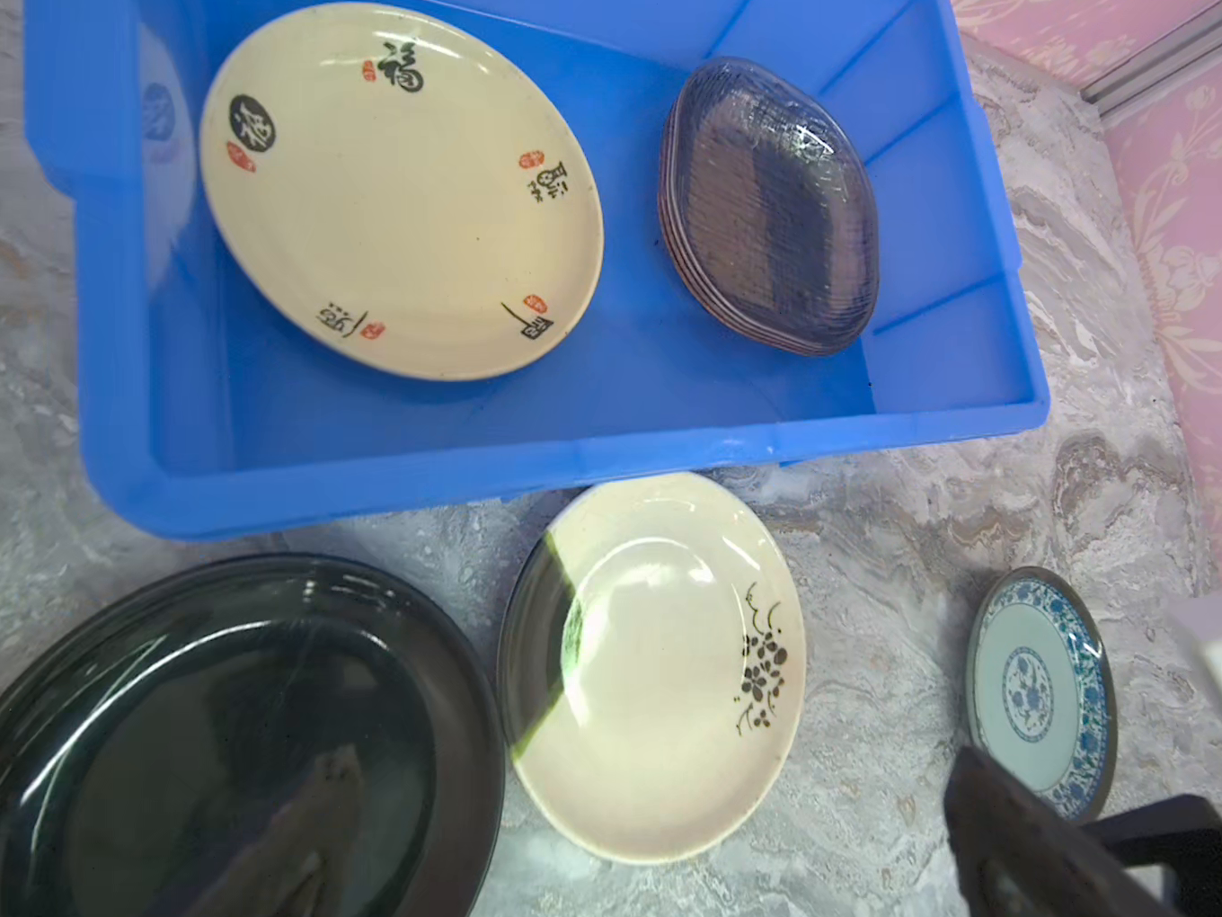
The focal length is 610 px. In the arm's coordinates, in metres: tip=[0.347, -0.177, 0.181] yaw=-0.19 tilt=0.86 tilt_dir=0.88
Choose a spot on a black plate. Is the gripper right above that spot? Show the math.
Black plate: at (219, 804)
Where the gripper would land: (453, 685)
Offset right in the image: about -0.067 m
Offset up in the image: about -0.030 m
Image right, in the arm's axes = (cos(yaw), sin(yaw)) = (cos(-0.19), sin(-0.19)) = (0.982, -0.189)
Image up, in the arm's axes = (-sin(yaw), cos(yaw)) = (0.189, 0.982)
Move = offset right * image right + offset up * image up = -0.067 * (0.982, -0.189) + (-0.030) * (0.189, 0.982) = (-0.071, -0.017) m
Goal = tip + move = (0.347, -0.177) + (-0.071, -0.017) = (0.276, -0.194) m
Distance to move = sqrt((-0.071)^2 + (-0.017)^2) = 0.073 m
Lined up (within 0.02 m)? 0.073 >= 0.02, so no
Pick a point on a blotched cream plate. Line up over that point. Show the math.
Blotched cream plate: at (399, 179)
Where the gripper would land: (453, 685)
Offset right in the image: about -0.036 m
Offset up in the image: about 0.188 m
Image right, in the arm's axes = (cos(yaw), sin(yaw)) = (cos(-0.19), sin(-0.19)) = (0.982, -0.189)
Image up, in the arm's axes = (-sin(yaw), cos(yaw)) = (0.189, 0.982)
Move = offset right * image right + offset up * image up = -0.036 * (0.982, -0.189) + 0.188 * (0.189, 0.982) = (0.000, 0.191) m
Goal = tip + move = (0.347, -0.177) + (0.000, 0.191) = (0.347, 0.014) m
Distance to move = sqrt(0.000^2 + 0.191^2) = 0.191 m
Lined up already (within 0.02 m)? 0.191 >= 0.02, so no
